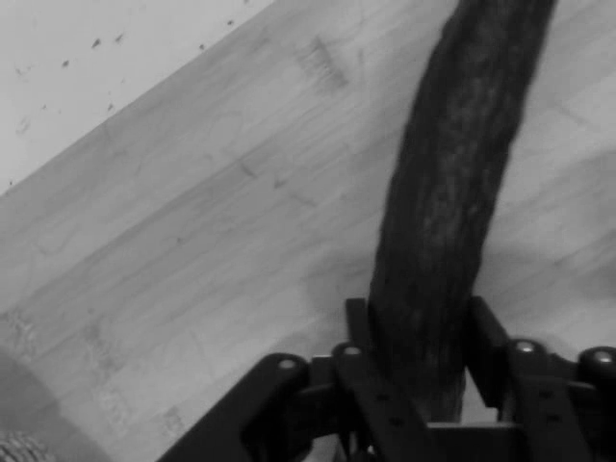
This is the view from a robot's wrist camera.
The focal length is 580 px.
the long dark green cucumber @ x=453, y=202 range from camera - 160 millimetres
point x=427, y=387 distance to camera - 167 millimetres
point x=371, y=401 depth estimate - 110 millimetres
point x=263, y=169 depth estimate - 234 millimetres
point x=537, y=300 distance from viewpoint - 210 millimetres
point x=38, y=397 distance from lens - 252 millimetres
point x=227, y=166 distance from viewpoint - 237 millimetres
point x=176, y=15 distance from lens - 246 millimetres
